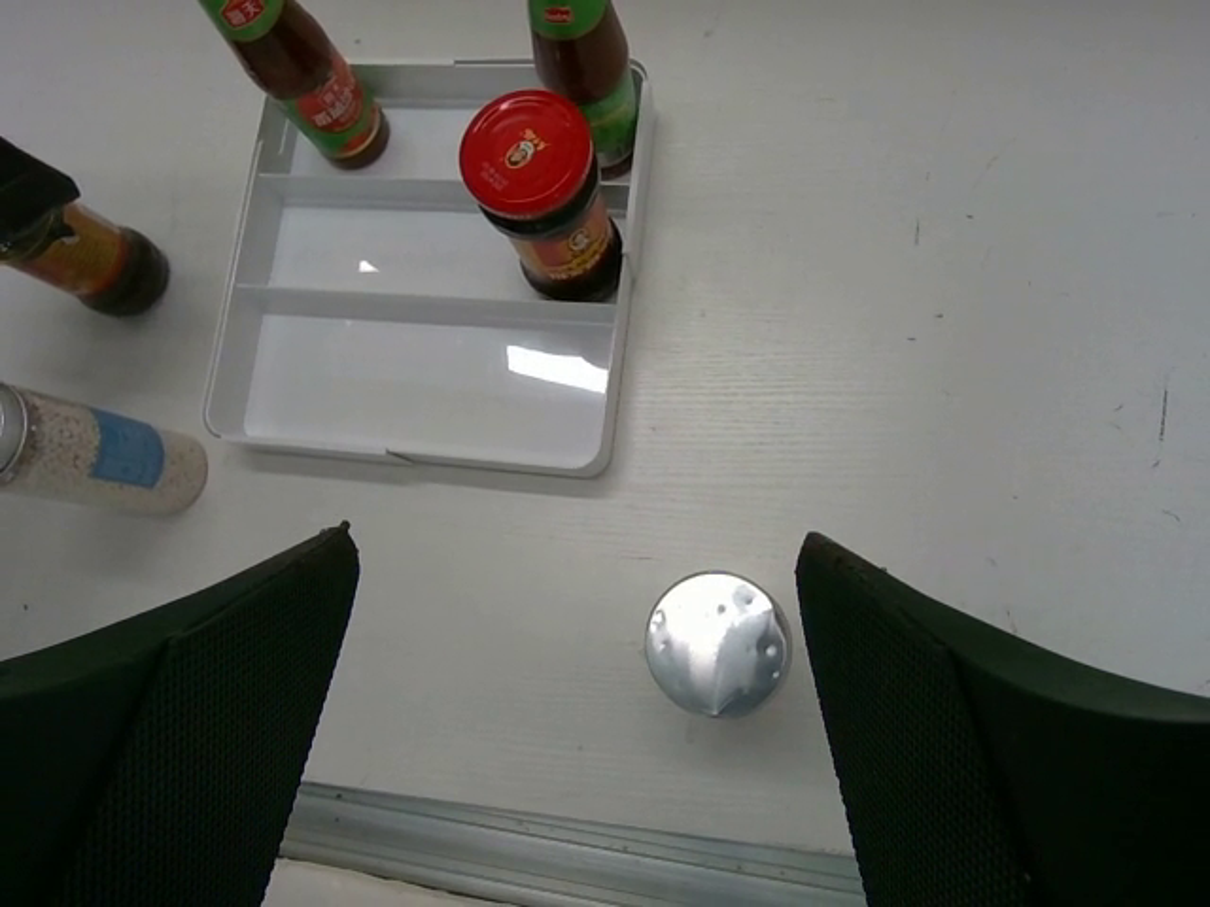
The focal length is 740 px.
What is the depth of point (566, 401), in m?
0.475
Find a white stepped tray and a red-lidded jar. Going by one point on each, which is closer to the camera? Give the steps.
White stepped tray: pixel (388, 335), depth ≈ 50.6 cm
Red-lidded jar: pixel (526, 155), depth ≈ 35.9 cm
Compare the depths: 35.9 < 50.6
Answer: red-lidded jar
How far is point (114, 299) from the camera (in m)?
0.518
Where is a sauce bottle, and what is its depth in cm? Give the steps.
Position in the image: (284, 48)
Opposite edges: (268, 95), (331, 47)
Span in the image = √((331 − 268)² + (95 − 47)²) = 79 px
Physical span ≈ 4.8 cm
Distance = focal length × physical span / span in the image = 740 × 4.8 / 79 = 45.0 cm
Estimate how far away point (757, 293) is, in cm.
47.0
